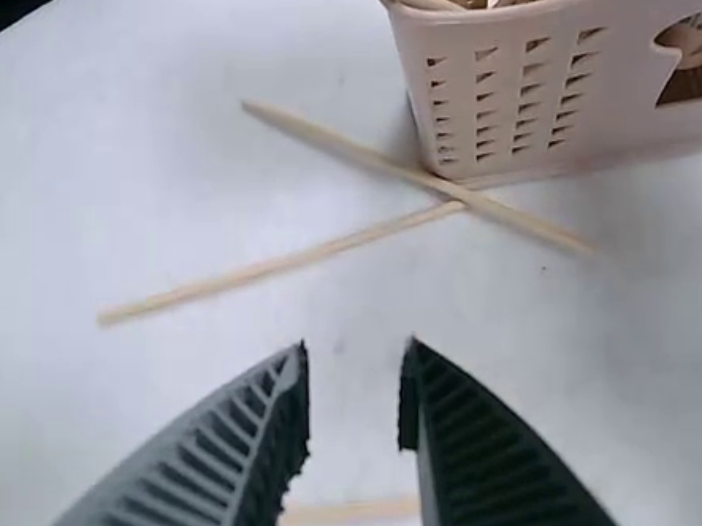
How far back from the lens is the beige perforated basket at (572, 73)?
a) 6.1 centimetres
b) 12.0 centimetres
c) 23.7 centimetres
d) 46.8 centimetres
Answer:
c
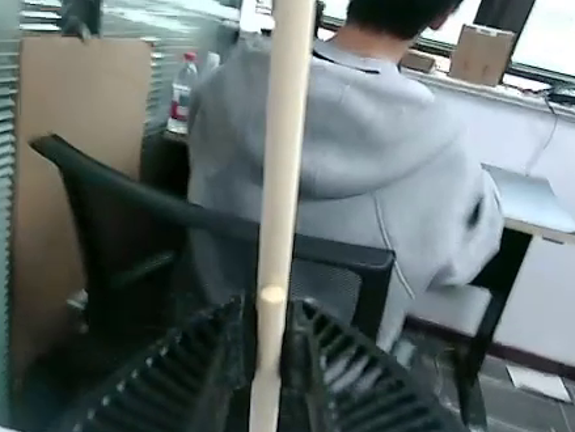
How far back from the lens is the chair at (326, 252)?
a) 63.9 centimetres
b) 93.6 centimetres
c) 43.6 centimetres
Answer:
a
